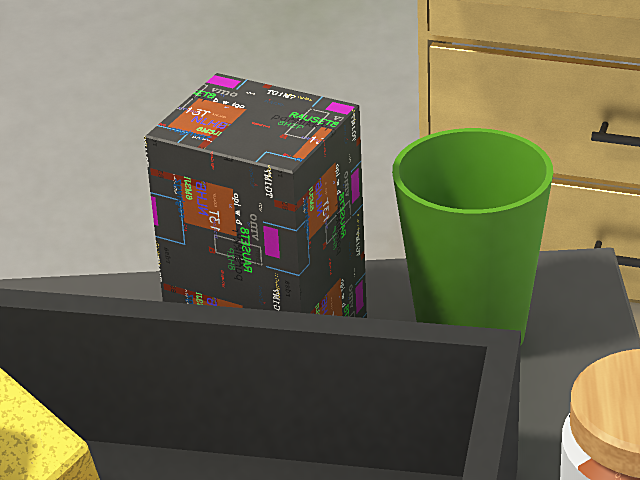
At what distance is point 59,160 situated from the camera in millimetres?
2588

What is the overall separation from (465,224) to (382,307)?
0.111 metres

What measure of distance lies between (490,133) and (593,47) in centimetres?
125.0

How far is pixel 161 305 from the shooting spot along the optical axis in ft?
2.512

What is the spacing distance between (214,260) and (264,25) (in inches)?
84.56

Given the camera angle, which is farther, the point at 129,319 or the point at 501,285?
the point at 501,285

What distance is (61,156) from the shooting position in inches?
102.24

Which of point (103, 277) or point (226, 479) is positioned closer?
point (226, 479)

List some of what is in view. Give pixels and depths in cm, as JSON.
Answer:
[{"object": "cup", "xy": [472, 245], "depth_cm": 79.4}]

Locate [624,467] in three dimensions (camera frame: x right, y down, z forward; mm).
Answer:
(106, 79, 622)

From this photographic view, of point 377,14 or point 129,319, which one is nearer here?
point 129,319

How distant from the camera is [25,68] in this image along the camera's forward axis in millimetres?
2822

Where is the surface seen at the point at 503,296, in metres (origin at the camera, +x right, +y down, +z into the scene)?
(0.084, 0.026, 0.817)

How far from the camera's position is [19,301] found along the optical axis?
0.772 m

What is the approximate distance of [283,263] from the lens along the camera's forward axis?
0.771m

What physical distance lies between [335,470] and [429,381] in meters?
0.066

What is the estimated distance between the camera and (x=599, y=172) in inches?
84.37

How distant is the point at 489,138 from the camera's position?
83.9cm
